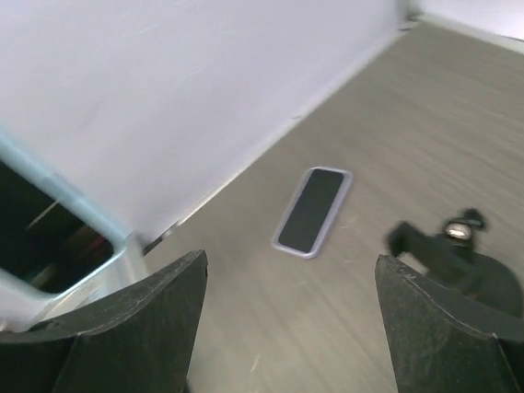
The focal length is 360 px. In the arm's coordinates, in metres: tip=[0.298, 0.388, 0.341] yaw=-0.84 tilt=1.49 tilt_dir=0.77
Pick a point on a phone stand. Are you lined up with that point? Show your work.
Phone stand: at (463, 271)
Spot straight below the gripper: (409, 391)
Error right in the image ≈ 0.073 m
Error up in the image ≈ 0.043 m
Image right, in the arm's axes = (cos(yaw), sin(yaw)) = (cos(-0.84), sin(-0.84)) = (0.667, -0.745)
Image up, in the arm's axes = (-sin(yaw), cos(yaw)) = (0.745, 0.667)
Move = error right × image right + error up × image up = 0.073 × (0.667, -0.745) + 0.043 × (0.745, 0.667) = (0.081, -0.026) m
Target = tip + move = (0.298, 0.388) + (0.081, -0.026) = (0.379, 0.362) m
Length of the move = √(0.081² + (-0.026)²) = 0.085 m
Lined up (within 0.02 m)? 0.085 ≥ 0.02, so no
